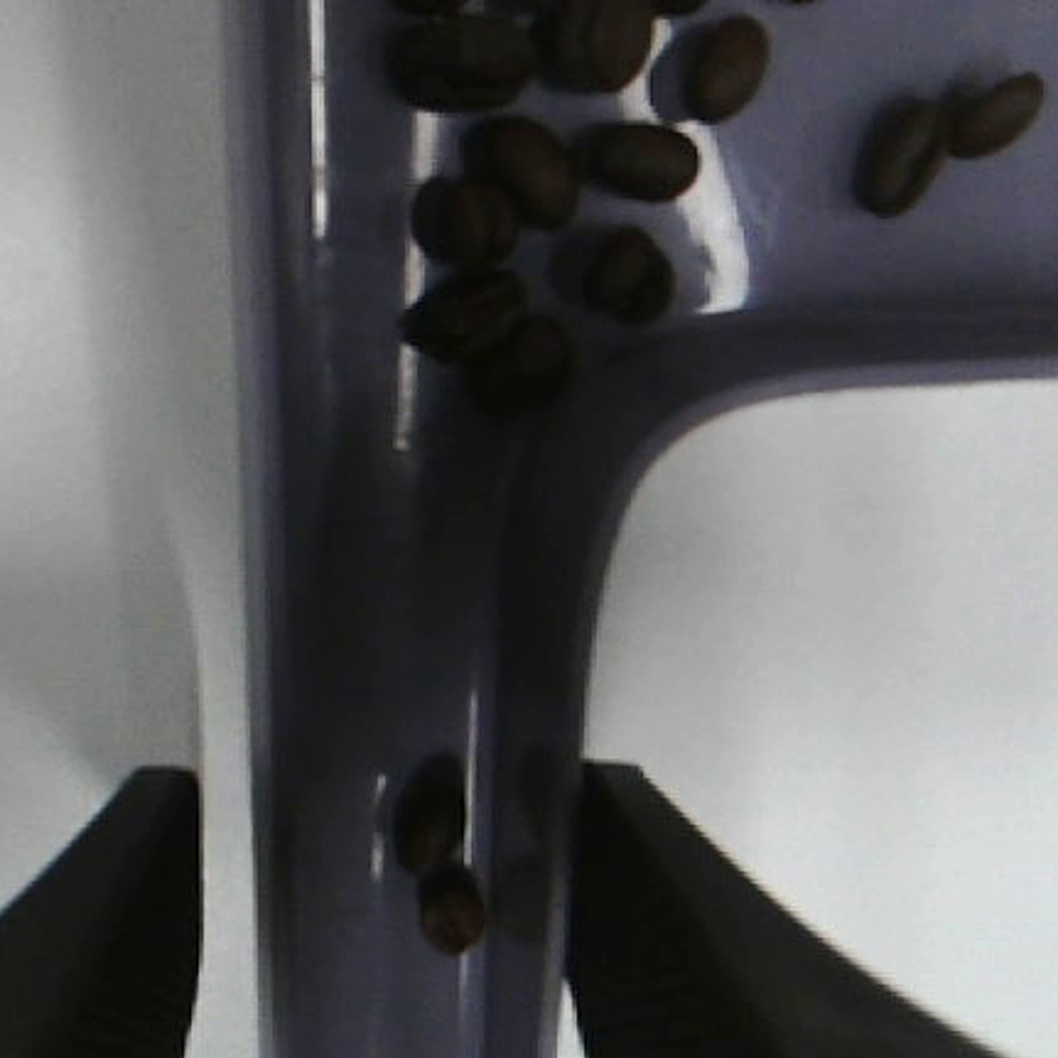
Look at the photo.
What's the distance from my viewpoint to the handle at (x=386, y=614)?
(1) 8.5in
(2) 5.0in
(2) 5.0in
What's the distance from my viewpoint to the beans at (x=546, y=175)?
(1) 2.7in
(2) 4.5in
(2) 4.5in
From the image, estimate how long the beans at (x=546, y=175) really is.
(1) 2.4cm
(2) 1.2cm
(2) 1.2cm
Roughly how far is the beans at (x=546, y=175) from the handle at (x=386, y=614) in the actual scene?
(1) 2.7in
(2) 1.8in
(2) 1.8in
